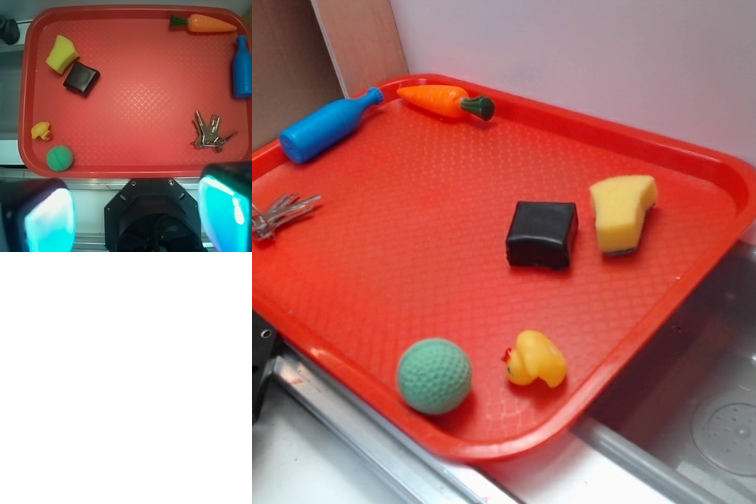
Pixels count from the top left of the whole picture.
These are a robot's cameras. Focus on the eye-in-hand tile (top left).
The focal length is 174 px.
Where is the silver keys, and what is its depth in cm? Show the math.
Position in the image: (209, 133)
Edge pixels: (211, 147), (217, 116)
Apparent span = sqrt((217 - 211)^2 + (147 - 116)^2) = 32 px
True span: about 5.6 cm
Depth = focal length * true span / apparent span = 174 * 5.6 / 32 = 30.4 cm
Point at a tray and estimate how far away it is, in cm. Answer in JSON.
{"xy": [136, 94], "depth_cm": 29.8}
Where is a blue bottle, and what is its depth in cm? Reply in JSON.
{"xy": [243, 67], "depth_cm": 27.8}
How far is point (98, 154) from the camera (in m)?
0.288
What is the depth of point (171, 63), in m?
0.305
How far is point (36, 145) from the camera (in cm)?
28.8
